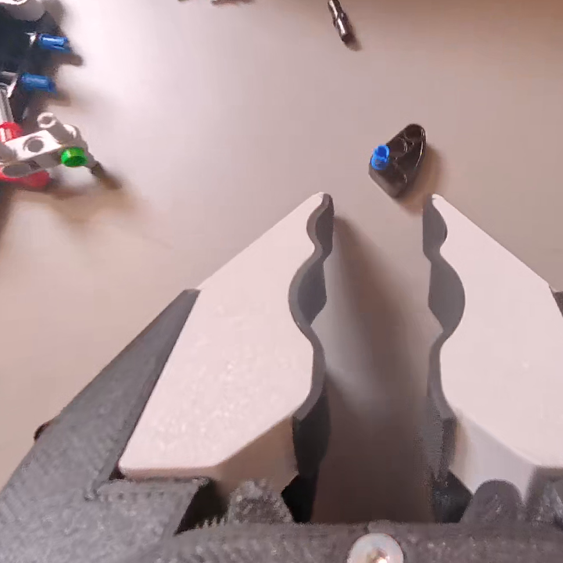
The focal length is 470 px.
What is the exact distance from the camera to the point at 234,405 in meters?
0.076

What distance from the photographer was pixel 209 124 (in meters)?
0.168

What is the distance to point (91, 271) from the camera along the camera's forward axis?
16.5 centimetres

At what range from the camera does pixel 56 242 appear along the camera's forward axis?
0.168m

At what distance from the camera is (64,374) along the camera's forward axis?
0.526 feet

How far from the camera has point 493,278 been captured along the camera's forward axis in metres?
0.091

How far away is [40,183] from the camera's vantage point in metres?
0.170
